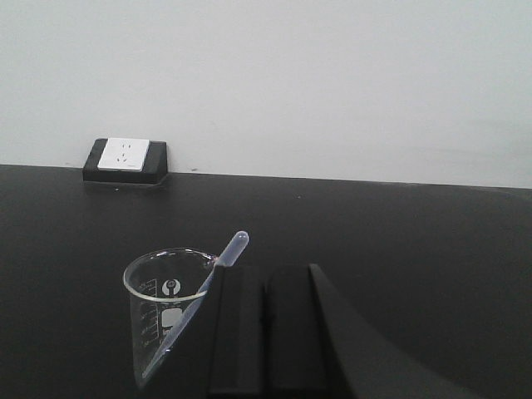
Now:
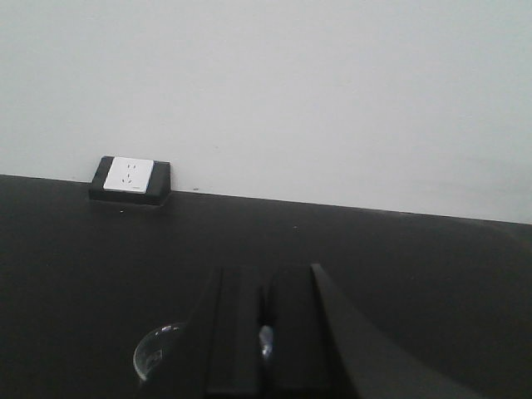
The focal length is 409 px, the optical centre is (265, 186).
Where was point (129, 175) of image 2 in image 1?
[124, 155]
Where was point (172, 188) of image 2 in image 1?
[169, 169]
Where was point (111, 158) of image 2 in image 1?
[105, 139]
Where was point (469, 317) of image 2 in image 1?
[488, 265]
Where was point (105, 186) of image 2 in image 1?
[100, 166]
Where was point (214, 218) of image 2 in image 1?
[213, 192]
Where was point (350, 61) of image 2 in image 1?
[345, 26]
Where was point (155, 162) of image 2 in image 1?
[151, 142]
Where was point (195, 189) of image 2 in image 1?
[194, 170]
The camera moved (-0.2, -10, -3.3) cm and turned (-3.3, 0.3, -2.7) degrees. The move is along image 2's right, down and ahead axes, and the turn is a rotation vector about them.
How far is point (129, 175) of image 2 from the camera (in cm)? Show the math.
In image 1: (124, 155)
Lens distortion: small
Corrected for the turn = (124, 155) rotated by (3.3, -0.3, 2.7) degrees = (123, 124)
Shift in y = 124 − 175 = -51 px
Pixels from centre = 124 − 186 = -62 px
Depth = (focal length × move down − pixels from centre × move ahead) ÷ shift = (409 × (-10) − (-62) × (-3.3)) ÷ (-51) = (-4090 − 204.6) ÷ (-51) = -4294.6 ÷ (-51) = 84.2 cm
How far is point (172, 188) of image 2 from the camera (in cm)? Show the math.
In image 1: (169, 169)
Lens distortion: small
Corrected for the turn = (169, 169) rotated by (3.3, -0.3, 2.7) degrees = (168, 141)
Shift in y = 141 − 188 = -47 px
Pixels from centre = 141 − 186 = -45 px
Depth = (focal length × move down − pixels from centre × move ahead) ÷ shift = (409 × (-10) − (-45) × (-3.3)) ÷ (-47) = (-4090 − 148.5) ÷ (-47) = -4238.5 ÷ (-47) = 90.2 cm
